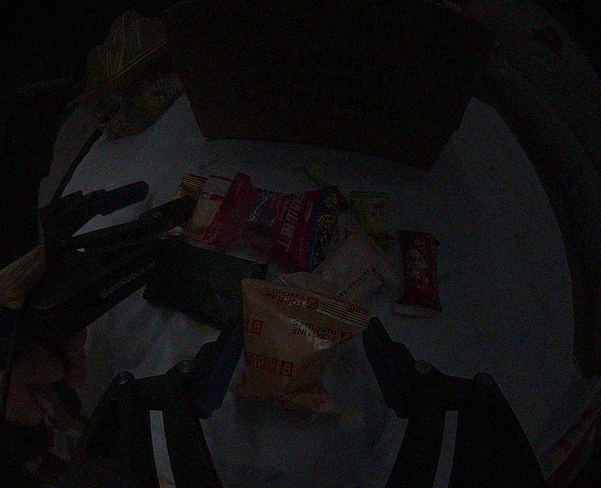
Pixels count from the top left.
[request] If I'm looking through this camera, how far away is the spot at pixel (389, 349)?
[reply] 0.084m
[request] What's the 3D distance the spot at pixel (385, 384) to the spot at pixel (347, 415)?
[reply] 0.062m
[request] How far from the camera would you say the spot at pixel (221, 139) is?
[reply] 0.202m
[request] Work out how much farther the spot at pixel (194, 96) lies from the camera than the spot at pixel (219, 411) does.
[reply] 0.030m
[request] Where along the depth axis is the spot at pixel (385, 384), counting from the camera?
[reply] 0.078m
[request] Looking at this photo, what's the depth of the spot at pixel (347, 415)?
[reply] 0.118m
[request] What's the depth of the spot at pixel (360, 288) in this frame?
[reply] 0.124m
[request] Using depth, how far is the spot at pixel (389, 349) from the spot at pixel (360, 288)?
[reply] 0.045m
